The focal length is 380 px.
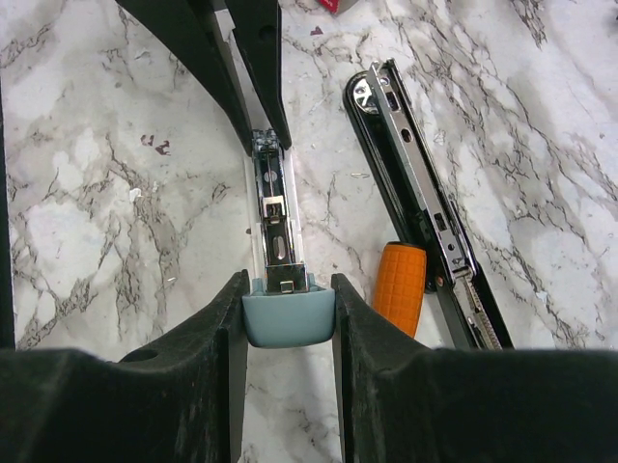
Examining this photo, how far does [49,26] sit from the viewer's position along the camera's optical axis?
0.250 m

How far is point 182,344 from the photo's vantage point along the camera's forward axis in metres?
0.081

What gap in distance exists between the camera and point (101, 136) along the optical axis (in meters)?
0.237

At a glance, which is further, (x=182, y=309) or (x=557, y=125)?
(x=557, y=125)

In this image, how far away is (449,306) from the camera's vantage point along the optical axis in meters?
0.216

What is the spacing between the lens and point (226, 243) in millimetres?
229

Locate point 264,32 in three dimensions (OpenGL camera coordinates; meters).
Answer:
(-0.020, 0.084, -0.156)

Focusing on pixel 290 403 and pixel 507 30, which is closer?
pixel 290 403

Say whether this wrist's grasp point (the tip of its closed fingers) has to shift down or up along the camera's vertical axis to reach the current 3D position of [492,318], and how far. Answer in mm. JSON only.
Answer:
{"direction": "down", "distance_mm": 27}

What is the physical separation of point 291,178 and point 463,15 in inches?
7.38

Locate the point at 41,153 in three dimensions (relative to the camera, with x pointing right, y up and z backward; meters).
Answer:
(-0.167, 0.050, -0.231)

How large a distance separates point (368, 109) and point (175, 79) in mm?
130

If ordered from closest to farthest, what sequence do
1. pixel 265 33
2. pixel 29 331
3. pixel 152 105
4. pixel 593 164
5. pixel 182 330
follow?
pixel 182 330
pixel 265 33
pixel 29 331
pixel 152 105
pixel 593 164

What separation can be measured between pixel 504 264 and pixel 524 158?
7.8 cm

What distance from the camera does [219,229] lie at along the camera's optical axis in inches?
9.08

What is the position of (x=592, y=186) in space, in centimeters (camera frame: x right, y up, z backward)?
(19.5, 3.3, -26.0)

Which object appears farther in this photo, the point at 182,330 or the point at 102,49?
the point at 102,49

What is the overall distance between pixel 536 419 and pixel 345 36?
286 mm

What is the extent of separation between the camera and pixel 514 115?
267 mm

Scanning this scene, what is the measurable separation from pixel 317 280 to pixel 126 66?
18.9 cm

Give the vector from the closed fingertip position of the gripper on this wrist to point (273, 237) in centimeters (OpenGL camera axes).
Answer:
(-1.6, 1.8, -6.3)

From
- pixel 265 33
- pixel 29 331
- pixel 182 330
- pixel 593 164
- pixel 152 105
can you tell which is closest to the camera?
pixel 182 330

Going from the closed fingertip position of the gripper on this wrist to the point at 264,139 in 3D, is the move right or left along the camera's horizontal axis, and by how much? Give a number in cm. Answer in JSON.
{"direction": "left", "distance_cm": 2.2}

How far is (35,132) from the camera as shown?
0.766 ft

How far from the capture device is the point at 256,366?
0.215 meters

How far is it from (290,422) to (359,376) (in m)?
0.154

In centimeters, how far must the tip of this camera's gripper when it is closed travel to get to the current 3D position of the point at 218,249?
9.4
